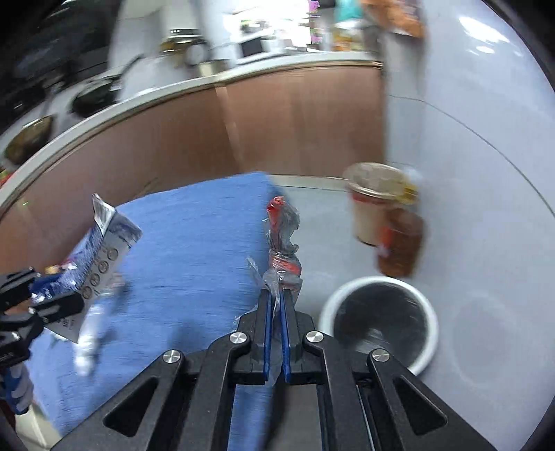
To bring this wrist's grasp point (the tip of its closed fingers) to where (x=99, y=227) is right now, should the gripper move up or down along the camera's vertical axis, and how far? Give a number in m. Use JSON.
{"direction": "up", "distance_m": 0.046}

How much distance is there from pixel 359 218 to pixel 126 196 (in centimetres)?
94.8

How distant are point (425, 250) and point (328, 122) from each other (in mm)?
771

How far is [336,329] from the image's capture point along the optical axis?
0.453 metres

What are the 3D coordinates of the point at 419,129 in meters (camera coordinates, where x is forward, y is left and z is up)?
(0.627, -0.587, 0.452)

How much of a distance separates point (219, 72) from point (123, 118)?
79.4 centimetres

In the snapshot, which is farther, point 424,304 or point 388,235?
point 388,235

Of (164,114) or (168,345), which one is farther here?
(164,114)

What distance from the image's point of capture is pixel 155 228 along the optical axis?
39.7 centimetres

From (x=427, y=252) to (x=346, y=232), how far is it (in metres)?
0.444

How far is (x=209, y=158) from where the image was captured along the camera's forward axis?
1.097 metres

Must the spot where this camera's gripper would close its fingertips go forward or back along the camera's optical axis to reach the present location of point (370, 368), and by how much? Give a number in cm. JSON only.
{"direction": "back", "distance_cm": 6.8}

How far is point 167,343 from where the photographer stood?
7.99 inches

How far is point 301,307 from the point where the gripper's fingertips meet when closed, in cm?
63.3

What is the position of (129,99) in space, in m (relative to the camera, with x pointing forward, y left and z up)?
(0.564, 0.585, 0.573)

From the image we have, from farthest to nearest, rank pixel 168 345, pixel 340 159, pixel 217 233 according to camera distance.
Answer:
1. pixel 340 159
2. pixel 217 233
3. pixel 168 345

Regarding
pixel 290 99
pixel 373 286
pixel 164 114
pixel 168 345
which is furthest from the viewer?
pixel 290 99

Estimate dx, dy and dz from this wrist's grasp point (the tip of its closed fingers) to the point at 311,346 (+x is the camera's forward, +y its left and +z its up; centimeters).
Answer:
(-5.6, -1.3, -0.3)

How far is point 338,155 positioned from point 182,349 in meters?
1.132

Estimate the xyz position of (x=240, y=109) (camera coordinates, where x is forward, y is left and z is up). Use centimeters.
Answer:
(106.5, 19.5, 77.4)

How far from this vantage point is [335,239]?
93.7 cm

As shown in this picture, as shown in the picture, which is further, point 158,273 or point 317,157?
point 317,157

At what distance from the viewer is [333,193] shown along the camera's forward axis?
1.204m

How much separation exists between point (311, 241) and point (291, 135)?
1.991 ft

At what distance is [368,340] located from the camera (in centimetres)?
51.1

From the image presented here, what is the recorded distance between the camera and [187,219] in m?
0.389

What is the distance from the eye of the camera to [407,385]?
4.9cm
